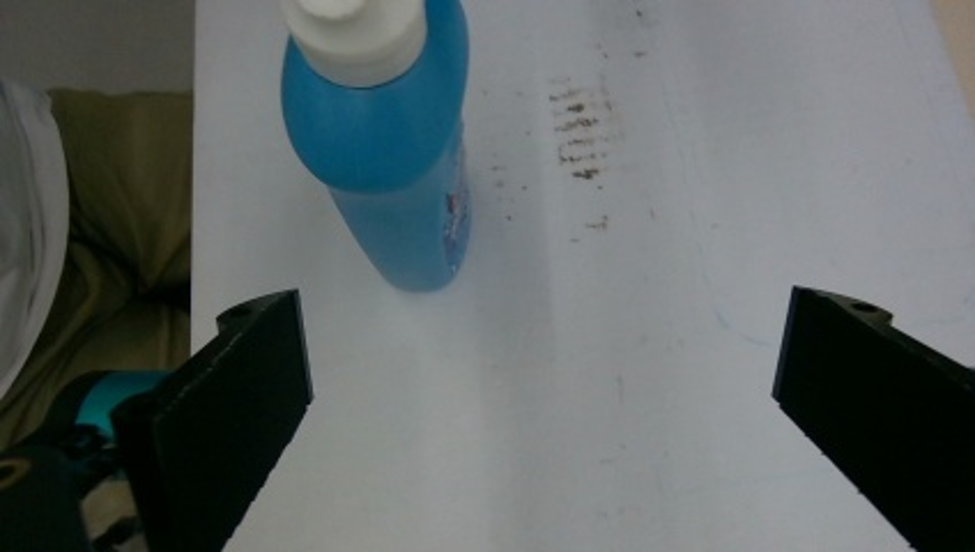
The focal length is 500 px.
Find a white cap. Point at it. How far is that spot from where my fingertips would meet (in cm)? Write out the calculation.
Where the fingertips would meet: pixel (525, 313), depth ≈ 11.2 cm
White cap: pixel (359, 37), depth ≈ 10.8 cm
Ahead = object depth - fingertip depth = 10.8 - 11.2 = -0.4 cm
Right of the fingertips ≈ -3.6 cm
Down from the fingertips ≈ -6.0 cm
Total distance = sqrt(ahead^2 + right^2 + down^2) = sqrt((-0.4)^2 + (-3.6)^2 + (-6.0)^2) = 7.0 cm
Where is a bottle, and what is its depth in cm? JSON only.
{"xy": [373, 77], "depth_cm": 12.0}
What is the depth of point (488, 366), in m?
0.28
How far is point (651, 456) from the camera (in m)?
0.27
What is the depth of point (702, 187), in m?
0.31
